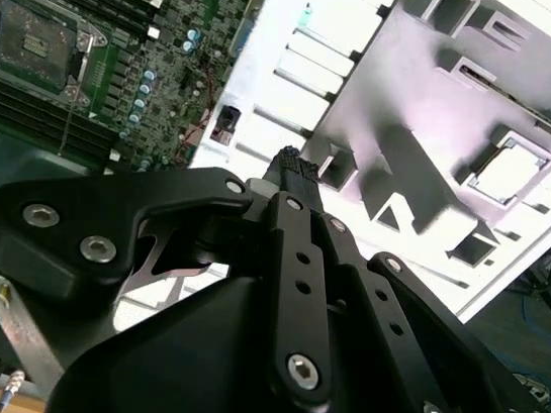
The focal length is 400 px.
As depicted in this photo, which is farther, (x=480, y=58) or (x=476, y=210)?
(x=476, y=210)

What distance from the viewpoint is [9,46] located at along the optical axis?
309mm

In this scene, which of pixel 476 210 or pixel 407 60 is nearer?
pixel 407 60

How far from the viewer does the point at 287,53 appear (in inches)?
13.22

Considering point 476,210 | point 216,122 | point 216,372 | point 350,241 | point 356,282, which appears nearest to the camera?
point 216,372

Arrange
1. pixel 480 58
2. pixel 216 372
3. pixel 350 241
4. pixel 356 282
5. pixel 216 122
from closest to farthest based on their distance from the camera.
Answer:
pixel 216 372
pixel 356 282
pixel 350 241
pixel 216 122
pixel 480 58

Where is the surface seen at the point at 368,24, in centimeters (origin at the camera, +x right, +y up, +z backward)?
(7.5, 14.7, -32.4)

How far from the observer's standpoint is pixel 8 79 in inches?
12.75

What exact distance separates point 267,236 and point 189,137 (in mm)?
241

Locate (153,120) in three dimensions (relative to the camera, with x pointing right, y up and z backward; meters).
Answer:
(-0.107, 0.075, -0.346)

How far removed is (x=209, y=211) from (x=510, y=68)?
335 mm

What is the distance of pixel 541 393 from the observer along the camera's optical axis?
193.0 centimetres

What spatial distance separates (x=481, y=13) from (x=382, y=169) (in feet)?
0.488

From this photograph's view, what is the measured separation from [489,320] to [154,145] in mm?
1740

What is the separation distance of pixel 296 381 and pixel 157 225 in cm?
4.9

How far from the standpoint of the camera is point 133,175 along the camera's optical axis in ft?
0.315

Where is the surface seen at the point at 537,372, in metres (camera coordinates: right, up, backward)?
(1.193, -0.756, -1.863)

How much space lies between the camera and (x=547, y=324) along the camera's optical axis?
1.692 metres

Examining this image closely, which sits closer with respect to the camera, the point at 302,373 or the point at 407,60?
the point at 302,373

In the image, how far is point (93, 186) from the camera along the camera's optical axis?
0.282 feet

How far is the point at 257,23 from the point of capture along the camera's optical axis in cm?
16.8

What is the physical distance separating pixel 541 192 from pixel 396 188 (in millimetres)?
166

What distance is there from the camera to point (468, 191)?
0.400m
